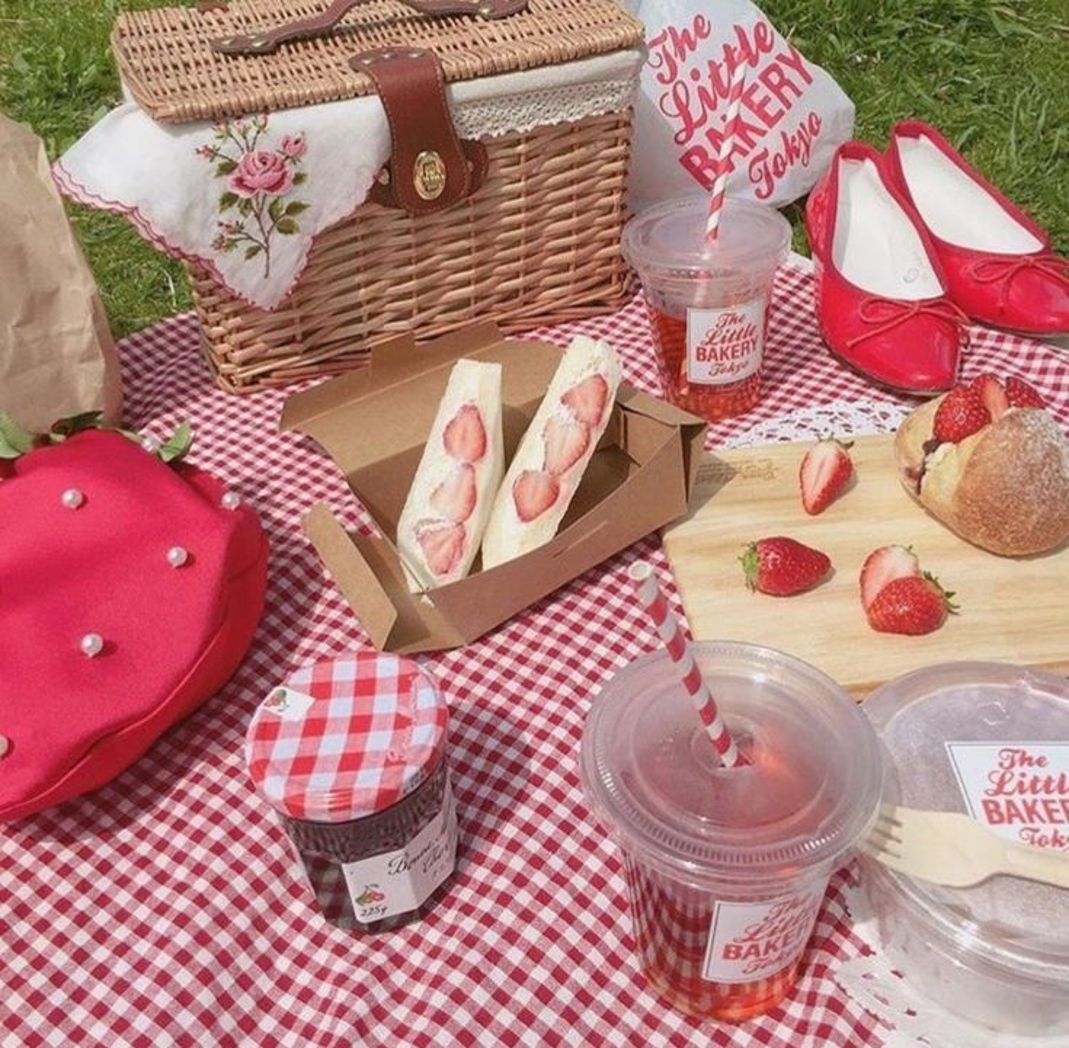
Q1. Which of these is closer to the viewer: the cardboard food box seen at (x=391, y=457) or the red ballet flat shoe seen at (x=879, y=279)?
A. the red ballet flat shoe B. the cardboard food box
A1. B.

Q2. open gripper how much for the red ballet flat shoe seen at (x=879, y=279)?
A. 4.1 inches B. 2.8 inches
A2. B.

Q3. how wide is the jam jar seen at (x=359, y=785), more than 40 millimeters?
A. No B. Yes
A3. B.

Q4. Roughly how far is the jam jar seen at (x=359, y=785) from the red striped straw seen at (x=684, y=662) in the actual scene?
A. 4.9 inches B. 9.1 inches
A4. A.

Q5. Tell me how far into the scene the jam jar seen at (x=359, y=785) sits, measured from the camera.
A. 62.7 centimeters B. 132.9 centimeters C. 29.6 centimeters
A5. A.

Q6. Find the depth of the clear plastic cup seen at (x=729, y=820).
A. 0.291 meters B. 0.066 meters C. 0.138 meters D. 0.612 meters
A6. D.

